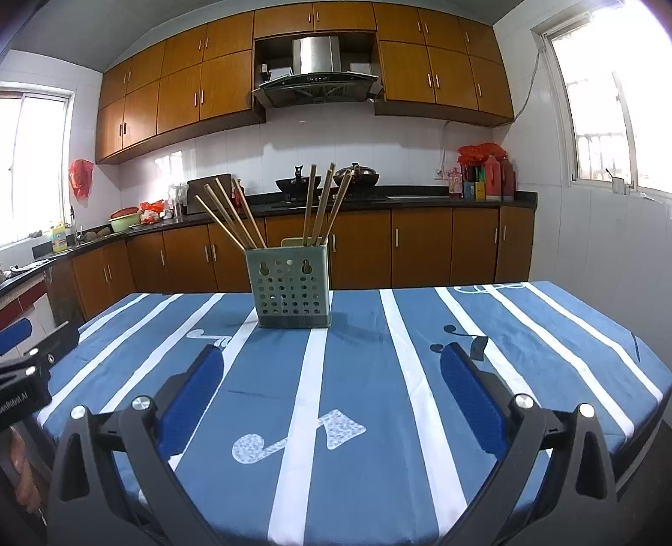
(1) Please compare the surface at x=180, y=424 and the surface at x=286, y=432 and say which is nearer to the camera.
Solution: surface at x=180, y=424
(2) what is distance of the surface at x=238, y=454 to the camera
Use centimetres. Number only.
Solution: 19.7
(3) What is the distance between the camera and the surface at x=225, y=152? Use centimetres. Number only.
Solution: 189.3
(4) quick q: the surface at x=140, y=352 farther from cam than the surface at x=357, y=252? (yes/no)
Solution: No
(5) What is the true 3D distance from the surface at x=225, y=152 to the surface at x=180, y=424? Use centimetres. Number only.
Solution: 227.9
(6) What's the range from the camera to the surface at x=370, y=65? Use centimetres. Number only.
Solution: 167.3
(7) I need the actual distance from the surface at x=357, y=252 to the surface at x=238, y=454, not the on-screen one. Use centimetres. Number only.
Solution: 144.8
